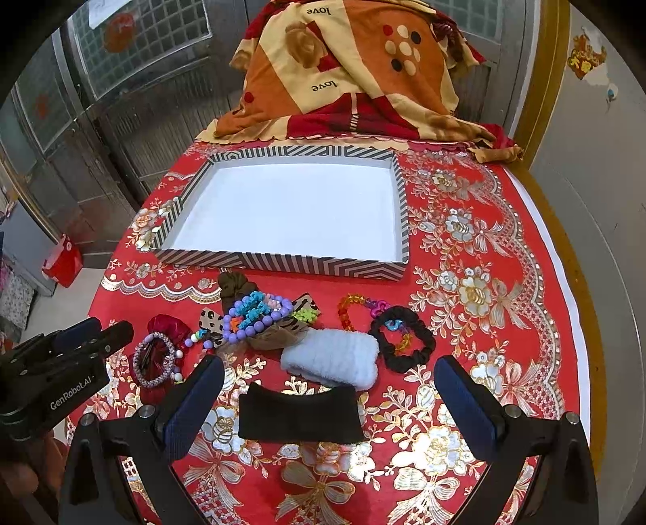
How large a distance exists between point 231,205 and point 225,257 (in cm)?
12.9

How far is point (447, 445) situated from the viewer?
18.3 centimetres

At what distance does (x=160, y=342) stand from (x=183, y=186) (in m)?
0.33

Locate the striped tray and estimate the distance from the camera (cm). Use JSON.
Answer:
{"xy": [282, 265], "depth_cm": 27.1}

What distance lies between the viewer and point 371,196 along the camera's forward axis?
343mm

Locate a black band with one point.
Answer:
[298,416]

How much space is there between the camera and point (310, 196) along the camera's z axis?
348 millimetres

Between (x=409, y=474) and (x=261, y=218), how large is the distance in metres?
0.35

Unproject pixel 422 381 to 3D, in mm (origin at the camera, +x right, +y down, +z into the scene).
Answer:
(94, 92, 218)

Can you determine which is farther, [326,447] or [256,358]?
[256,358]

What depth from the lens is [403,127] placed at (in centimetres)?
43.4

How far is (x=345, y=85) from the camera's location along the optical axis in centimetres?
43.1

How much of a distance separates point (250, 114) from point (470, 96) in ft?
2.14

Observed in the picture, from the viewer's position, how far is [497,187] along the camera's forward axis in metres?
0.36

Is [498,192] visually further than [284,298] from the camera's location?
Yes

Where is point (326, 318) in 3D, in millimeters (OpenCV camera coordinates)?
(0, 33, 257)

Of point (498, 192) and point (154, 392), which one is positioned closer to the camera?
point (154, 392)

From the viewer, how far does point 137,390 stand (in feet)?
0.72

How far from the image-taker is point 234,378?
229 mm
